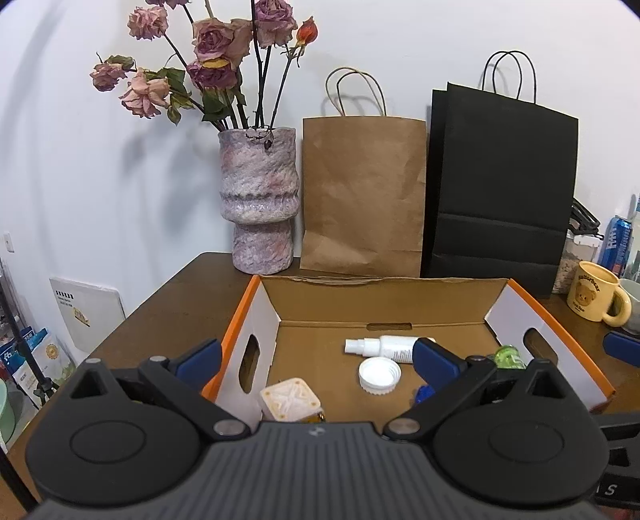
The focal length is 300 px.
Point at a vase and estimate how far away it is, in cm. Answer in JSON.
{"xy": [261, 181], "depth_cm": 42.6}
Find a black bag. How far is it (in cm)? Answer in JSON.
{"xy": [503, 157], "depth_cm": 36.9}
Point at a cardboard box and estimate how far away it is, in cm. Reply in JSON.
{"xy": [290, 327], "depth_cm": 36.6}
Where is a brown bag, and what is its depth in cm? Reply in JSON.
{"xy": [363, 165], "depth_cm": 45.6}
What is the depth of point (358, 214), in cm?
48.1
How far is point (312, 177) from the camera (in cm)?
49.3
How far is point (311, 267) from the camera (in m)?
0.52
